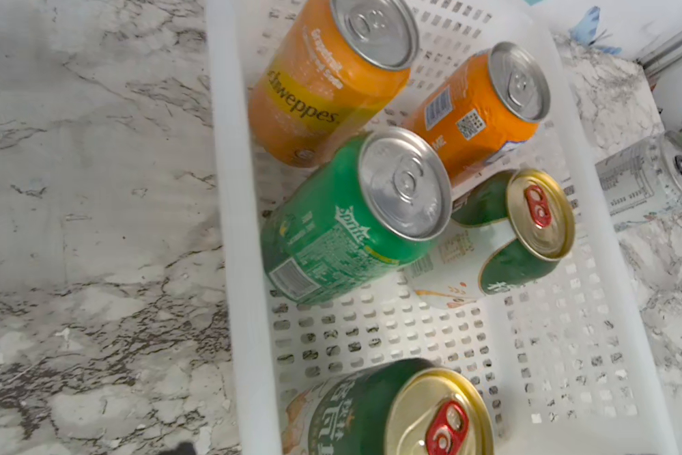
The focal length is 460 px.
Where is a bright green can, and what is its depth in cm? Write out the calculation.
Pixel: (366, 214)
Edge pixels: (327, 163), (380, 274)
Apparent size = sqrt((380 - 327)^2 + (274 - 163)^2) = 123 px
Actual size ≈ 5.4 cm
Depth = focal length * actual size / apparent size = 460 * 5.4 / 123 = 20.2 cm
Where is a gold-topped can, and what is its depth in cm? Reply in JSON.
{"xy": [388, 441], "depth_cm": 16.2}
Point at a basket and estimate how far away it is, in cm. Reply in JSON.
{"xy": [547, 348], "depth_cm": 34.0}
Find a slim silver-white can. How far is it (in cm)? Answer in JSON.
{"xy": [652, 180], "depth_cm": 32.9}
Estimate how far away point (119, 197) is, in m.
0.252
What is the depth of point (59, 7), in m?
0.265
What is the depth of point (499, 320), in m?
0.367
